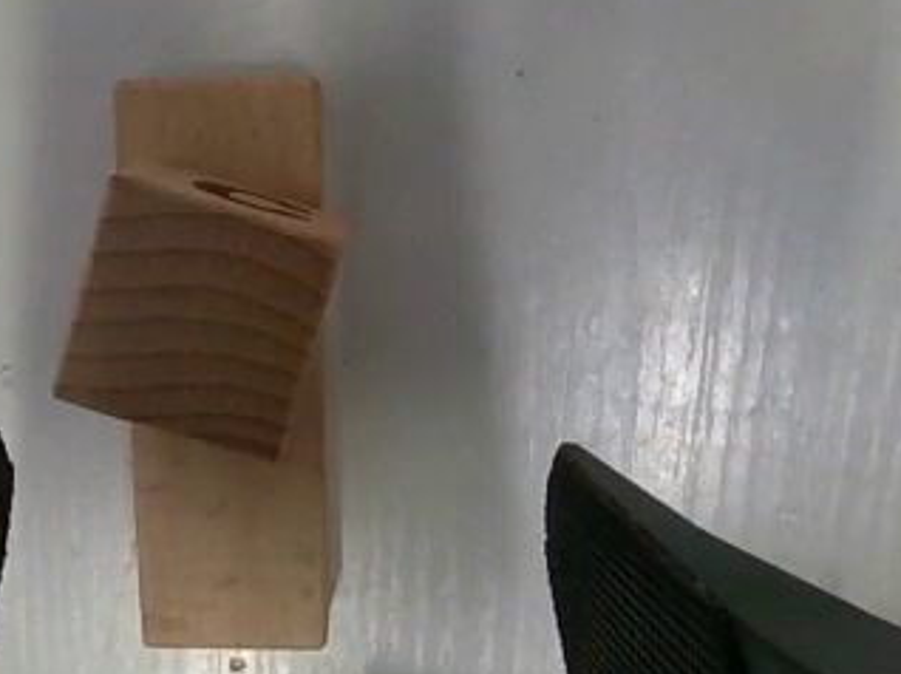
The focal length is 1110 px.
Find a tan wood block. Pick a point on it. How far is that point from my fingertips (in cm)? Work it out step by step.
Where the fingertips would meet: pixel (272, 464), depth: about 14.9 cm
Tan wood block: pixel (211, 270), depth: about 13.5 cm
Ahead = object depth - fingertip depth = 13.5 - 14.9 = -1.4 cm
Right of the fingertips: about -0.7 cm
Down from the fingertips: about -2.5 cm
Total distance = sqrt(ahead^2 + right^2 + down^2) = sqrt((-1.4)^2 + (-0.7)^2 + (-2.5)^2) = 2.9 cm
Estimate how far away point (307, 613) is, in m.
0.17
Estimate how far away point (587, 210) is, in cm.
17.5
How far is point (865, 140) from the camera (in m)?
0.17
